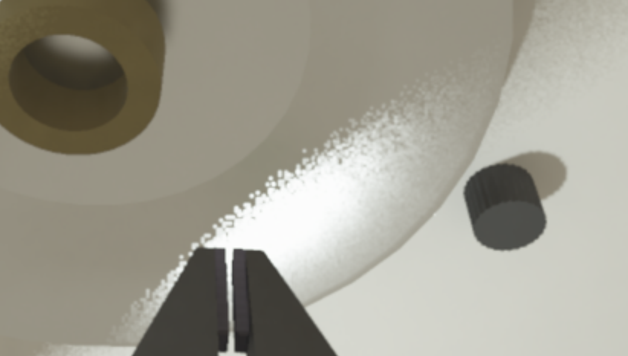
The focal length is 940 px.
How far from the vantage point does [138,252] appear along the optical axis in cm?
30.6

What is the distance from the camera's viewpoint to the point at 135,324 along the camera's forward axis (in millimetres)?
314

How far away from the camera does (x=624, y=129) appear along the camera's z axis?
0.968 feet

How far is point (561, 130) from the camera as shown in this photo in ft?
0.965

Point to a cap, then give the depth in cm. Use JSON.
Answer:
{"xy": [504, 207], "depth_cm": 29.1}

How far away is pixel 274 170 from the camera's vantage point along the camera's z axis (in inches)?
11.37

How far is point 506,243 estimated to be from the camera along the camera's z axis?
301 mm

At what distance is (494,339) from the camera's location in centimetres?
36.1

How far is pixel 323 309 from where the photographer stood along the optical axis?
34.5 cm
